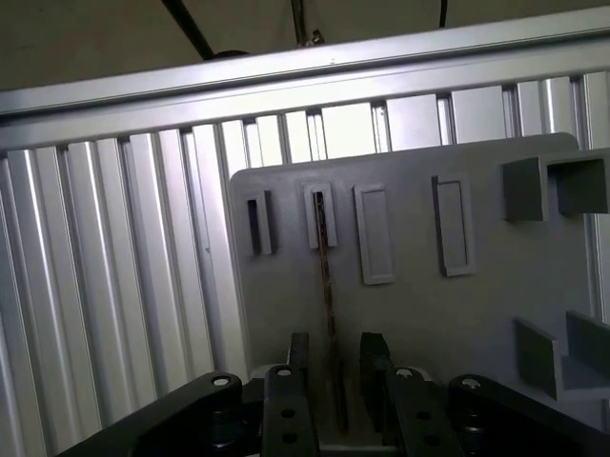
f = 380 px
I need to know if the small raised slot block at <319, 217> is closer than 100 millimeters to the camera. Nope.
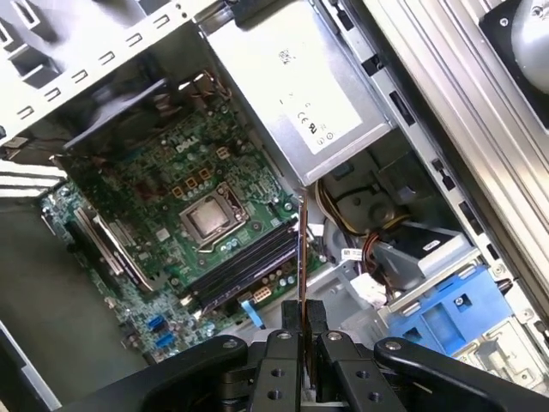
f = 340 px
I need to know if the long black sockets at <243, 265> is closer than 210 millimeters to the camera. Nope.
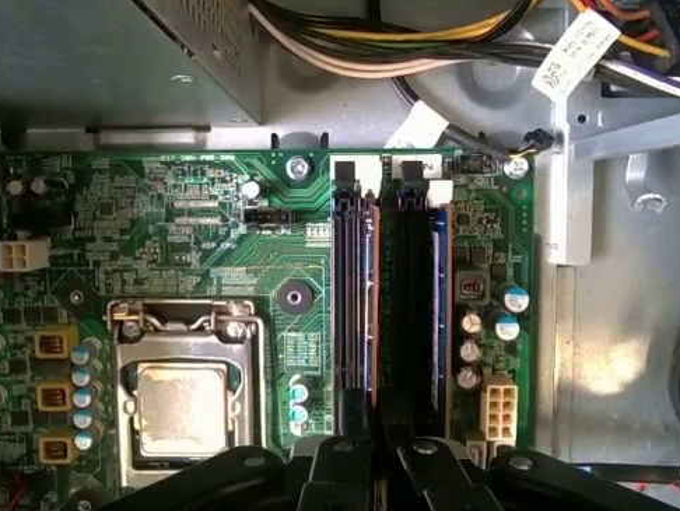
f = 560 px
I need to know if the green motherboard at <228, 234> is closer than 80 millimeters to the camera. Nope.
